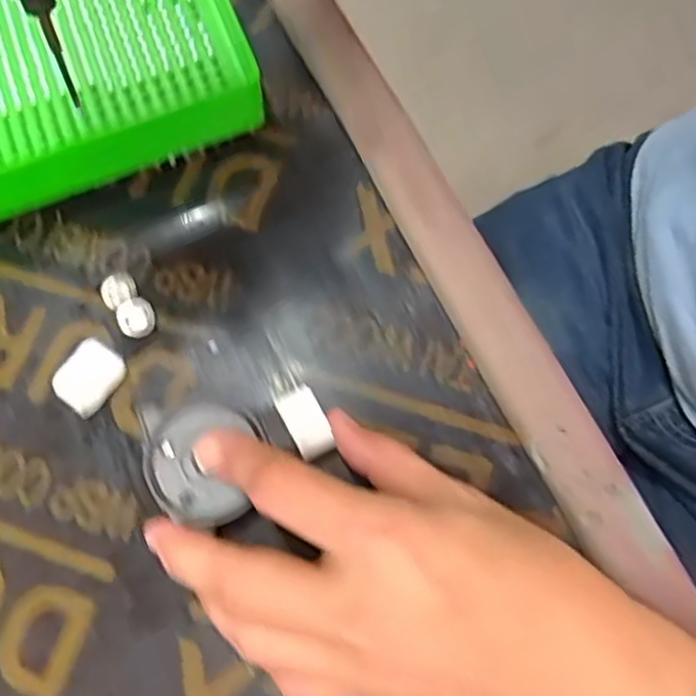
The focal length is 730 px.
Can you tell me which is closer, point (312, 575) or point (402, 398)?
point (312, 575)

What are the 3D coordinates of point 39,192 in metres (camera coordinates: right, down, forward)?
(-0.130, -0.066, 0.302)

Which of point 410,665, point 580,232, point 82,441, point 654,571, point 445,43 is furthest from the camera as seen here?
point 445,43

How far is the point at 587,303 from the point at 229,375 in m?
0.284

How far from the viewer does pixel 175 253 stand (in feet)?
1.034

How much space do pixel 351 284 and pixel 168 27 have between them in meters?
0.154

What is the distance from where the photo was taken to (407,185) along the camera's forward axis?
31.7 centimetres

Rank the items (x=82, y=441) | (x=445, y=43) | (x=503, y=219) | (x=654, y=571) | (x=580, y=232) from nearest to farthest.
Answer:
(x=654, y=571) → (x=82, y=441) → (x=580, y=232) → (x=503, y=219) → (x=445, y=43)

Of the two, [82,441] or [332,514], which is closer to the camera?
[332,514]

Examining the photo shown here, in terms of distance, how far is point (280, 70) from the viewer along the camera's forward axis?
339mm

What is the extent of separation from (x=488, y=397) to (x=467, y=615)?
0.101 meters

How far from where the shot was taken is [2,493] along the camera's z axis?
0.287m

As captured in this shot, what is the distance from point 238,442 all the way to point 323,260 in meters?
0.100

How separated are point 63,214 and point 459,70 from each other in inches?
37.22

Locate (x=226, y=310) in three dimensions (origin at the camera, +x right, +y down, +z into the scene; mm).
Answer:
(-52, -16, 308)

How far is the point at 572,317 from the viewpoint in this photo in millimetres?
492

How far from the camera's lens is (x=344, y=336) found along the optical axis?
303 millimetres

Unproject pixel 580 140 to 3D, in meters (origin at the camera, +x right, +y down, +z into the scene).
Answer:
(0.383, -0.342, 1.199)

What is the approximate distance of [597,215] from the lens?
0.491 meters

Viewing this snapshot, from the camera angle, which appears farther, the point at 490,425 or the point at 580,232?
the point at 580,232

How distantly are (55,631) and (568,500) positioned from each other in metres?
0.197

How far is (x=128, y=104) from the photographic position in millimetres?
326

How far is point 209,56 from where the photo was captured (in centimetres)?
33.0
